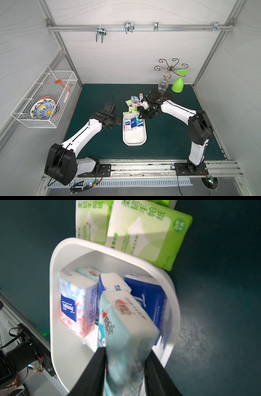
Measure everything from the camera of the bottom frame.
1. In this wrist-cam shot, is the dark blue pack seen at [147, 295] on the left or the right side of the fingers?
Right.
2. In this wrist-cam shot, is the pink pack seen at [76, 304] on the left or the right side of the fingers?
Left.
3. In this wrist-cam shot, is the storage box seen at [54, 285] on the left or the right side of the fingers?
Left.
4. In this wrist-cam shot, is the green pack seen at [147, 230] on the left or the right side of the fingers?
Right.
5. Suppose you drive the end effector forward by 130 millimetres. Would you still come up short of the dark blue pack seen at [147, 295]?
No.
6. Estimate how far from the lens the green pack seen at [147, 230] is. Spell it out.
One hundred fifteen millimetres.
7. Needed: the hand-frame displacement taking the fingertips to the teal pack seen at [124, 323]. Spell it out.
Left two millimetres, up thirty-five millimetres and back four millimetres.
8. Tool tip moves 40 millimetres along its heading. Still short of the storage box seen at [54, 285] afterwards?
Yes.
